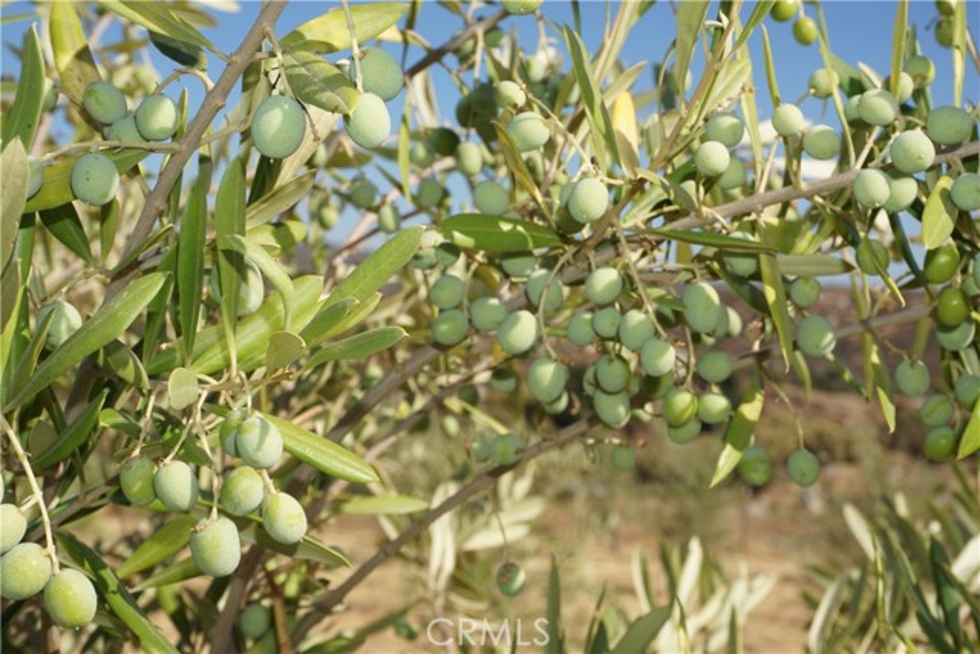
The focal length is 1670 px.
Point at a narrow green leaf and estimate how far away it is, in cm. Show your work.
Position in the image: (225, 253)
Edge pixels: (231, 160), (231, 359)
Size in the image = 359 − 160 = 199 px
True size ≈ 6.7 cm
Depth = focal length × true size ÷ size in the image = 1670 × 6.7 ÷ 199 = 56.2 cm
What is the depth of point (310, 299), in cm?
59.2
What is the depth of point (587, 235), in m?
0.688
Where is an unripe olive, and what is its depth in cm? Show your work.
Position in the image: (277, 127)
Edge pixels: (271, 158), (285, 97)
Size in the image = √((285 − 271)² + (158 − 97)²) = 63 px
True size ≈ 2.0 cm
Depth = focal length × true size ÷ size in the image = 1670 × 2.0 ÷ 63 = 53.0 cm
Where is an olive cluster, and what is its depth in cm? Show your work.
Position in the image: (231, 493)
Edge pixels: (120, 487), (299, 503)
Size in the image = √((299 − 120)² + (503 − 487)²) = 180 px
True size ≈ 5.8 cm
Depth = focal length × true size ÷ size in the image = 1670 × 5.8 ÷ 180 = 53.8 cm
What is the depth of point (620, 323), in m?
0.651
